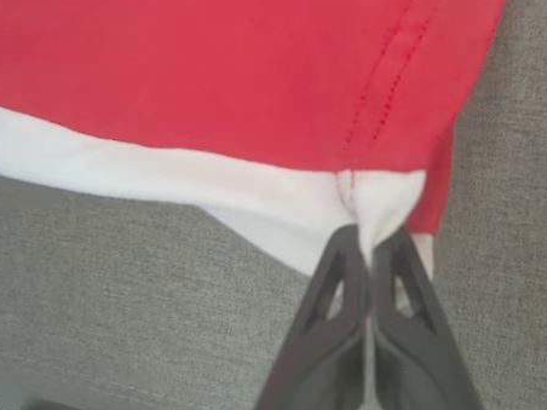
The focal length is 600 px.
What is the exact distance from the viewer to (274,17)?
0.193 m

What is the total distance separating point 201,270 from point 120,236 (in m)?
0.033

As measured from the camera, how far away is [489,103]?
0.581ft

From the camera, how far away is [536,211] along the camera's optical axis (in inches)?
6.68

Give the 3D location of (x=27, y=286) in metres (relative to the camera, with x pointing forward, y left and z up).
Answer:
(0.235, 0.088, -0.030)

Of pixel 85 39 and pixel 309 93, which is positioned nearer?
pixel 309 93

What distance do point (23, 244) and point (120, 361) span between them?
0.057m

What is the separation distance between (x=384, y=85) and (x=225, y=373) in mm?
110

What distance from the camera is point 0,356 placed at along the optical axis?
24.1 cm

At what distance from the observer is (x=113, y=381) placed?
0.223 metres

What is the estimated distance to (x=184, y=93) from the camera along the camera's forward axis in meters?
0.192

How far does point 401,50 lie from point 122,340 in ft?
0.455

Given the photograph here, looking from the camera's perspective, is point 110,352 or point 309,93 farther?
point 110,352

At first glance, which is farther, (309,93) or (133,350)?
(133,350)

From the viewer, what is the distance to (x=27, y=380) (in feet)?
0.778

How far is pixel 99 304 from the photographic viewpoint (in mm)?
224

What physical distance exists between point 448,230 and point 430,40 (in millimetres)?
58

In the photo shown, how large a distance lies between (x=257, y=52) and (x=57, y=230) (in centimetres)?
10.1

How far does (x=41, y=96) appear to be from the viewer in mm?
199

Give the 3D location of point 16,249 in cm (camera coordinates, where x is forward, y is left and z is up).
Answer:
(23.8, 9.3, -1.7)

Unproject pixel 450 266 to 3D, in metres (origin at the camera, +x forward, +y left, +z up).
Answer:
(0.179, -0.055, -0.019)
